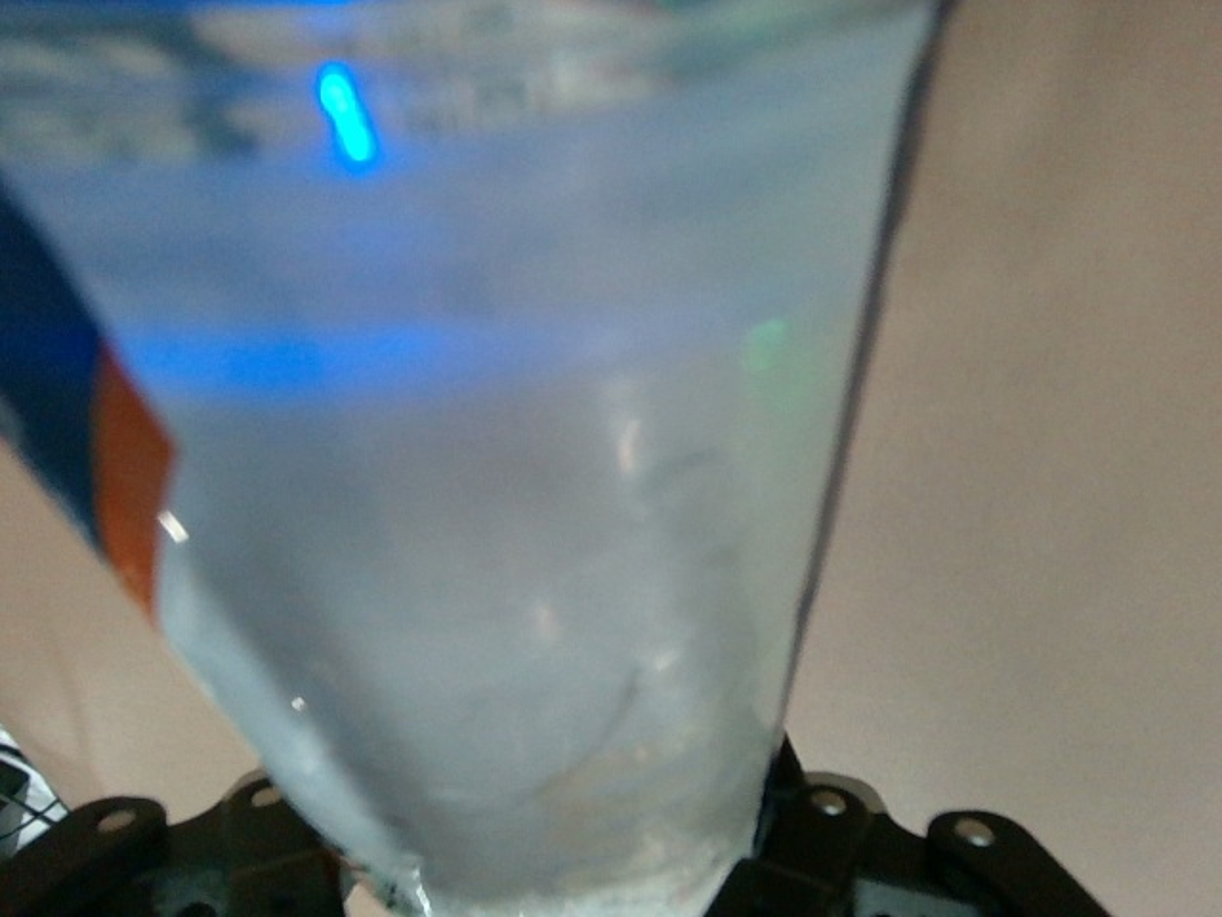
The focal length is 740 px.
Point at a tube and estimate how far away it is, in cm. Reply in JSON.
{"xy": [516, 480], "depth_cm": 19.8}
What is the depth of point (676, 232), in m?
0.190
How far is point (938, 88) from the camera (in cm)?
17.0
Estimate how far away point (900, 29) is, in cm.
16.6
